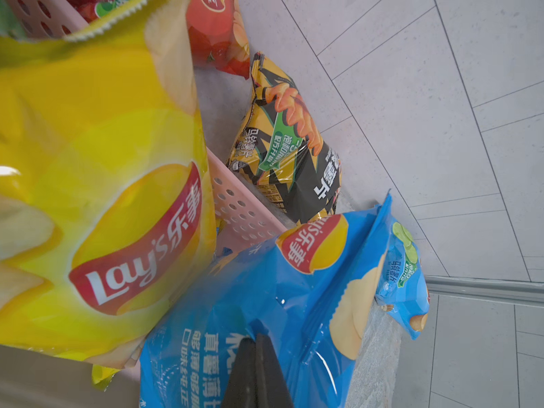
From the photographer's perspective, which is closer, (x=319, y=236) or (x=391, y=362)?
(x=319, y=236)

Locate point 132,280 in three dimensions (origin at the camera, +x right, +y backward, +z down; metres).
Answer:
(-0.062, -0.096, 0.032)

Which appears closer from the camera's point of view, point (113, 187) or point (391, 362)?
point (113, 187)

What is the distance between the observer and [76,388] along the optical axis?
166 millimetres

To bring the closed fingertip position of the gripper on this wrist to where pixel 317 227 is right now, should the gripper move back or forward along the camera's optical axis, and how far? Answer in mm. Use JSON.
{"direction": "forward", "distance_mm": 18}

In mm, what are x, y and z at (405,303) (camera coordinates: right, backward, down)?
(237, -421, 167)

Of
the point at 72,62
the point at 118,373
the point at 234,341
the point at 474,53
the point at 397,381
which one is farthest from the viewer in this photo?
the point at 397,381

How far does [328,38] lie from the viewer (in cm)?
30.1

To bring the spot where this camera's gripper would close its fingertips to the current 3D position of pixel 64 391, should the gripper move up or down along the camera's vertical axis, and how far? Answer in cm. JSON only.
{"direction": "down", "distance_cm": 8.3}

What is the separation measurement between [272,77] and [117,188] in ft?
0.801

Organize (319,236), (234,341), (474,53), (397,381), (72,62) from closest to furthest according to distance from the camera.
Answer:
(72,62) < (234,341) < (319,236) < (474,53) < (397,381)

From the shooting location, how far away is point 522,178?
1.119 ft

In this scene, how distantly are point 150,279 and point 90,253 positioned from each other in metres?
0.035

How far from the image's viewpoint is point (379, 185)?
0.444 m

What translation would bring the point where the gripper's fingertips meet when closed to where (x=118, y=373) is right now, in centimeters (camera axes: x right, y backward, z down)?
(-12.8, -9.2, 8.4)

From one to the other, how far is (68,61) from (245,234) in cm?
20.8

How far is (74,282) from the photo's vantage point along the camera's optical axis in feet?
0.247

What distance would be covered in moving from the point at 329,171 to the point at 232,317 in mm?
233

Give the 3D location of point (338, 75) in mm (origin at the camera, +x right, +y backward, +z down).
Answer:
(89, -329, -163)

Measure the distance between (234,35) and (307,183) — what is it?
0.552 ft

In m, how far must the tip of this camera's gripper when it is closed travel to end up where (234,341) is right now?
0.014

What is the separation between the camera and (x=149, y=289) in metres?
0.108

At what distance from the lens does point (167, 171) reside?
9.3 centimetres

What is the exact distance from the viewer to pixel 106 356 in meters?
0.111

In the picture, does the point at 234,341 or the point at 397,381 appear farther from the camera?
the point at 397,381

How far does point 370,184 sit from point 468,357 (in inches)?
14.92

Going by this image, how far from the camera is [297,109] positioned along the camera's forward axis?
0.261m
